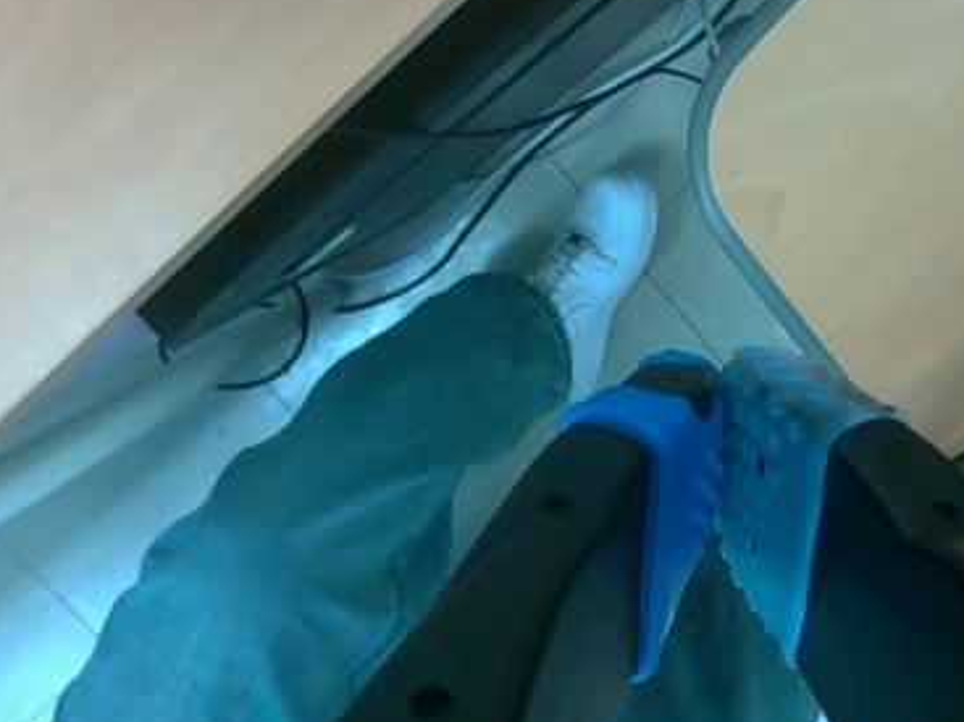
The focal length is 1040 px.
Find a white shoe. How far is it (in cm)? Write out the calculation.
Location: (597, 258)
Opposite edges: (542, 263), (622, 296)
Apparent span = √((622 − 542)² + (296 − 263)²) = 87 px
Real span ≈ 9.3 cm
Depth = focal length × real span / apparent span = 1040 × 9.3 / 87 = 111.2 cm
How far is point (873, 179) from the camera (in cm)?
38.6
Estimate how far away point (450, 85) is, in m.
0.566
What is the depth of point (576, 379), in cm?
112.3
